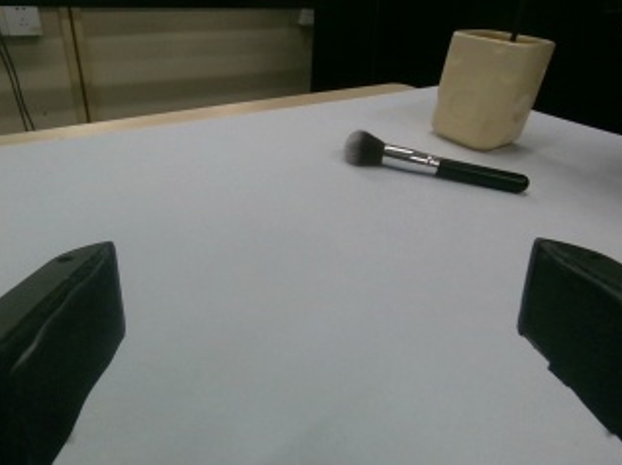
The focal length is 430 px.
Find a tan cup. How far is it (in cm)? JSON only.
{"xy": [497, 67], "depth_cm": 40.9}
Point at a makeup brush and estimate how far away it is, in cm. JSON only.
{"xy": [365, 148], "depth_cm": 39.4}
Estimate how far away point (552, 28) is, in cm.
94.3
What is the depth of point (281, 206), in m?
0.33
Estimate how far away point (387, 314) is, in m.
0.24
